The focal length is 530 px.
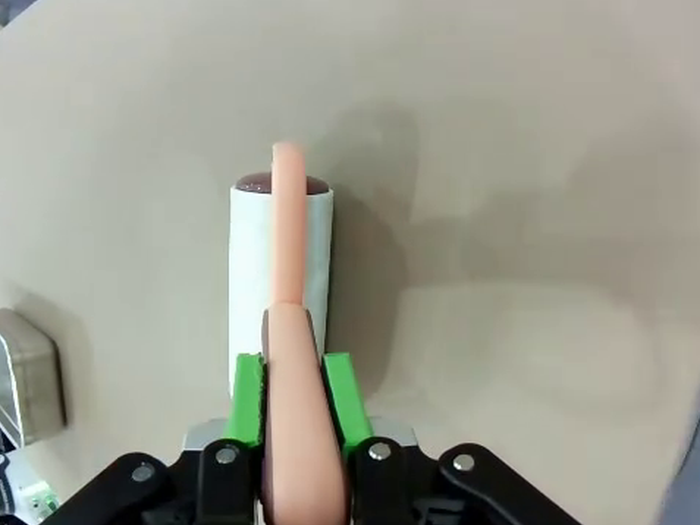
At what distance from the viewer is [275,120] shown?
0.272 m

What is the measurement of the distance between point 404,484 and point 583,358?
0.124 meters

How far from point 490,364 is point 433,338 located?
29 mm

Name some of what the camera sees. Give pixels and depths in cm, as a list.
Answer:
- table [498, 115]: 20.2 cm
- roller [279, 269]: 16.6 cm

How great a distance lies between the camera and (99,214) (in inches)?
15.52

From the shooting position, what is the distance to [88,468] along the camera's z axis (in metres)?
0.472

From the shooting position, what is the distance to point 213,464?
0.100 m

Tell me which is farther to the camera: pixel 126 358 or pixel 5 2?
pixel 5 2

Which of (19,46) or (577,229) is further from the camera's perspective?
(19,46)

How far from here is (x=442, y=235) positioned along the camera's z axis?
0.731ft

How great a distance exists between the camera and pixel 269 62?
27.0cm

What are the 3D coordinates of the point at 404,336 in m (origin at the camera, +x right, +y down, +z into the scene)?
(0.025, 0.034, 0.240)

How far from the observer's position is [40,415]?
0.457 metres

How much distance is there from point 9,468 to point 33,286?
58.9cm

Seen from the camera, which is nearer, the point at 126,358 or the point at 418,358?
the point at 418,358

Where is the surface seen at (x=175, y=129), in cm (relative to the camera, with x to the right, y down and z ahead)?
(-11.2, -8.6, 32.4)

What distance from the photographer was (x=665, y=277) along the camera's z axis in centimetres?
17.1

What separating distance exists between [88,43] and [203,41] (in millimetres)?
169
